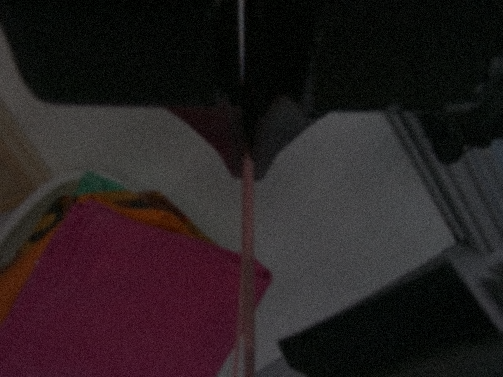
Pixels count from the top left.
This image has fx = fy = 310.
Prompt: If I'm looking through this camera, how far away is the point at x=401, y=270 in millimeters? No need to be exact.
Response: 601

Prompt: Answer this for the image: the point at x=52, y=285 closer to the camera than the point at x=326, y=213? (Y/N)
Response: Y

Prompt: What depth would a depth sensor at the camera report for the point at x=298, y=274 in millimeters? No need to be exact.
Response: 581

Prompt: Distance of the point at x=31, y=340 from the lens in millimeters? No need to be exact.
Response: 332

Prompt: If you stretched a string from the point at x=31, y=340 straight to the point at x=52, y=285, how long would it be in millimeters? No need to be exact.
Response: 74

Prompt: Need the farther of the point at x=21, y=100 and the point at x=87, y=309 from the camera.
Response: point at x=21, y=100

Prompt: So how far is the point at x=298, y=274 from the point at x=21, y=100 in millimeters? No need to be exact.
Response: 522

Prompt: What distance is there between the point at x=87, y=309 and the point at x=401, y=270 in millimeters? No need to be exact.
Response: 550

